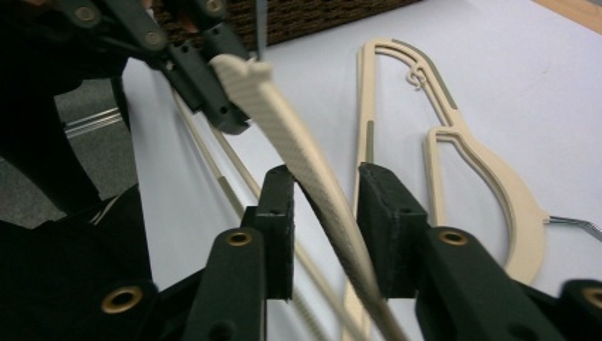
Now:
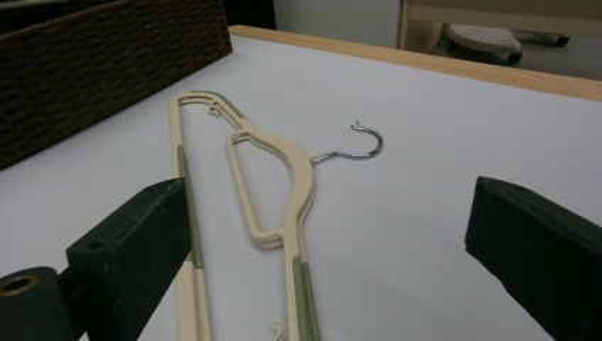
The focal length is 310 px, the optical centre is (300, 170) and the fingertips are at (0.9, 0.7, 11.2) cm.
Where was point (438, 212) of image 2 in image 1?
out of view
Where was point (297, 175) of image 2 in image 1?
[520, 234]
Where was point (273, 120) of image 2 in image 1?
[493, 125]
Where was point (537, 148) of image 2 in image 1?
out of view
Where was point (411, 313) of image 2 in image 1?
out of view
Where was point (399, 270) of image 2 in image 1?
out of view
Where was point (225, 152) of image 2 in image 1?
[420, 150]
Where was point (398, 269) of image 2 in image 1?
out of view
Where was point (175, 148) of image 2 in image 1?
[364, 122]
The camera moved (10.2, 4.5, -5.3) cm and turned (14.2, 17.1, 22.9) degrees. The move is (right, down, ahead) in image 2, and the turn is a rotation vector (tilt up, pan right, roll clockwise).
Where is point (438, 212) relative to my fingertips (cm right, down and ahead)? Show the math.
In image 1: out of view, so can't triangulate
Estimated depth ≈ 24.2 cm
Right of the camera = (x - centre x) × depth / focal length = (438 - 300) × 24.2 / 310 = 10.8 cm
Down from the camera = (y - centre y) × depth / focal length = (212 - 170) × 24.2 / 310 = 3.3 cm
From the fingertips = (right, down, depth) - fingertips = (10.8, 3.3, 24.2) - (0.9, 0.7, 11.2) = (9.9, 2.6, 13.0) cm
Between the fingers? no
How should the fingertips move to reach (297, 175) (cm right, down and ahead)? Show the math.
In image 1: (520, 234)
Lens distortion: small
Corrected for the turn = (520, 234) rotated by (-14.2, -17.1, -22.9) degrees = (431, 234)
Disparity in x = 431 - 297 = 134 px
Pixels from centre = 431 - 300 = 131 px
Depth = (focal length × move right - pixels from centre × move ahead) / disparity = (310 × 10.2 - 131 × (-5.3)) / 134 = (3162 - (-694.3)) / 134 = 3856.3 / 134 = 28.8 cm
Right of the camera = (x - centre x) × depth / focal length = (297 - 300) × 28.8 / 310 = -0.3 cm
Down from the camera = (y - centre y) × depth / focal length = (175 - 170) × 28.8 / 310 = 0.5 cm
From the fingertips = (right, down, depth) - fingertips = (-0.3, 0.5, 28.8) - (0.9, 0.7, 11.2) = (-1.2, -0.2, 17.6) cm
Between the fingers? no
